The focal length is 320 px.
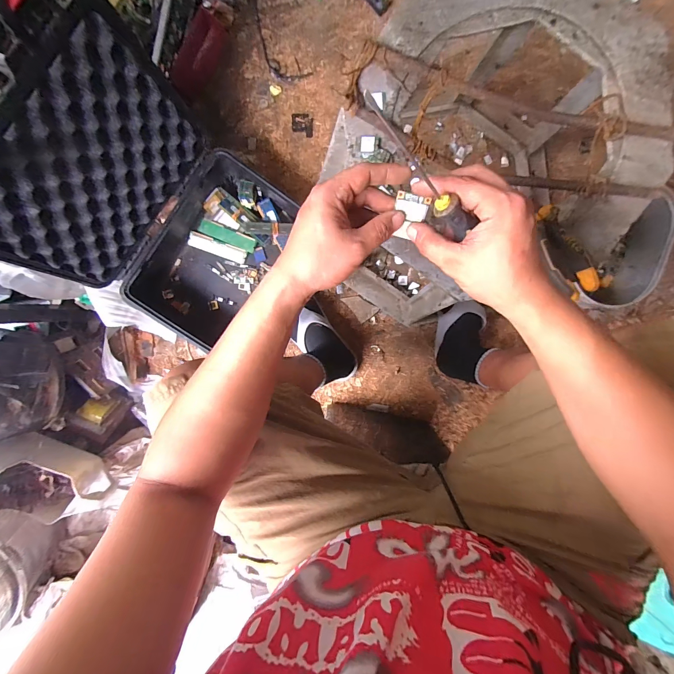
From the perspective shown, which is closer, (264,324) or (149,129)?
(264,324)

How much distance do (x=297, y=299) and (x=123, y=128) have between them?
1.593ft

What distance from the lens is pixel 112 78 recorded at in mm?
458

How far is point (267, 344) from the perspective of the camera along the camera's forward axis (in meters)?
0.283

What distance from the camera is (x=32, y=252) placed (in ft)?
1.645

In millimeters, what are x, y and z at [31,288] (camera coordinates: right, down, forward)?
(-594, -94, 625)

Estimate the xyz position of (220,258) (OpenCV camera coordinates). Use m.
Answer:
(-0.268, -0.181, 0.742)

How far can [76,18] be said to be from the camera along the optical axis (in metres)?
0.393

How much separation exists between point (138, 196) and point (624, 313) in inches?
41.65

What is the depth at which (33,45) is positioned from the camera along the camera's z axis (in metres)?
0.380

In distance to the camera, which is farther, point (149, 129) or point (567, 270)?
point (149, 129)

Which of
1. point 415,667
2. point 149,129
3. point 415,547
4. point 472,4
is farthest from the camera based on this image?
point 149,129

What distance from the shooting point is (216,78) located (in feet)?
2.448

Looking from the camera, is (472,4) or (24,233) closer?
(472,4)

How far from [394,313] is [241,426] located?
53.8cm

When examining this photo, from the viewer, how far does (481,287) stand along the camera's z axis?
0.863ft

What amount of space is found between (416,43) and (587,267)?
0.348 metres

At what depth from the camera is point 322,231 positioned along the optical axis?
25.9 centimetres

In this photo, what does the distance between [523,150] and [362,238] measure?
2.213ft

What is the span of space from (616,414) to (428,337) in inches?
22.46

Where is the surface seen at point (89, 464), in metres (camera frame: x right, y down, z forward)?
(-0.548, 0.282, 0.713)

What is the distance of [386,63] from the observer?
383 millimetres

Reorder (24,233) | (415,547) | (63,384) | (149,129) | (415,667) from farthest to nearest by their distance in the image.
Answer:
1. (63,384)
2. (149,129)
3. (24,233)
4. (415,547)
5. (415,667)
